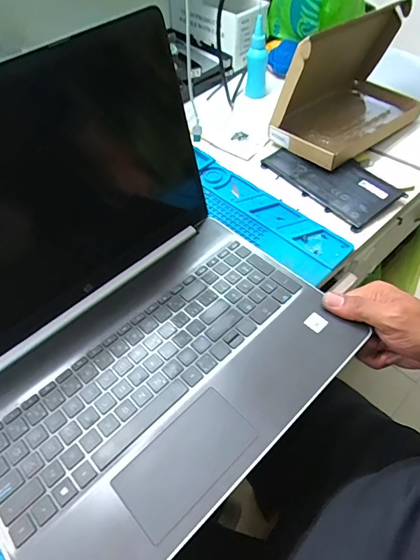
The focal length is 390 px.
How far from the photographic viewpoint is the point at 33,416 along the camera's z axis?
0.352 meters

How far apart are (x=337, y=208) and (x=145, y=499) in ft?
1.316

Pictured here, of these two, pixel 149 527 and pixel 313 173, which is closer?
pixel 149 527

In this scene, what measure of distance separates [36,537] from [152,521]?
0.088 meters

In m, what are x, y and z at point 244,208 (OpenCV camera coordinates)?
(0.046, -0.096, 0.523)

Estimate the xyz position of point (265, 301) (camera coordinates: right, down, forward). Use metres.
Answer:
(0.059, 0.023, 0.415)

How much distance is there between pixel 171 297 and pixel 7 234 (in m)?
0.462

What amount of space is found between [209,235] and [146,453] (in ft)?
0.863

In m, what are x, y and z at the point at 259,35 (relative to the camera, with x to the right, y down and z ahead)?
(0.083, -0.405, 0.645)

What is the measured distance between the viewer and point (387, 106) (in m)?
0.628

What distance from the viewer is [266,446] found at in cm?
33.1

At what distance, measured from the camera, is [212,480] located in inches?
12.60

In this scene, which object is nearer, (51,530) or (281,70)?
(51,530)

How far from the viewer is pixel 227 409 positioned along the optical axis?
1.139 feet

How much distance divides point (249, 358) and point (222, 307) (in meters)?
0.066

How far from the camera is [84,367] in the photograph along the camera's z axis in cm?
37.9

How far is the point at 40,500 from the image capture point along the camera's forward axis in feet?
1.017

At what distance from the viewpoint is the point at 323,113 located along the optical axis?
659mm

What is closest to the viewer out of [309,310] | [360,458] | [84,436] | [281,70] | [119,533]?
[119,533]

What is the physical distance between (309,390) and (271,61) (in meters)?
0.688

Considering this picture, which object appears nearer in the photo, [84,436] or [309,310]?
[84,436]

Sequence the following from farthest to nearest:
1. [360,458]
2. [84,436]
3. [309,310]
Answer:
[360,458] → [309,310] → [84,436]

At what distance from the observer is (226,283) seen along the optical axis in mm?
433
